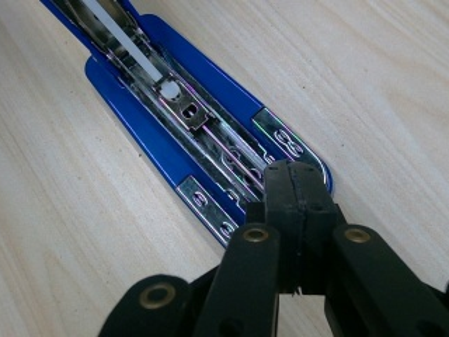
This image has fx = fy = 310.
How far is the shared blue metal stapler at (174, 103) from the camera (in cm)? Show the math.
True size ≈ 5.1 cm
Endpoints: (135, 138), (217, 67)
Apparent size = √((217 - 135)² + (138 - 67)²) = 108 px
Distance from the camera = focal length · true size / apparent size = 310 · 5.1 / 108 = 14.6 cm
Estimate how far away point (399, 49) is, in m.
0.154
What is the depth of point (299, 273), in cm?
7.9
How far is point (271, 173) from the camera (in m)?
0.094
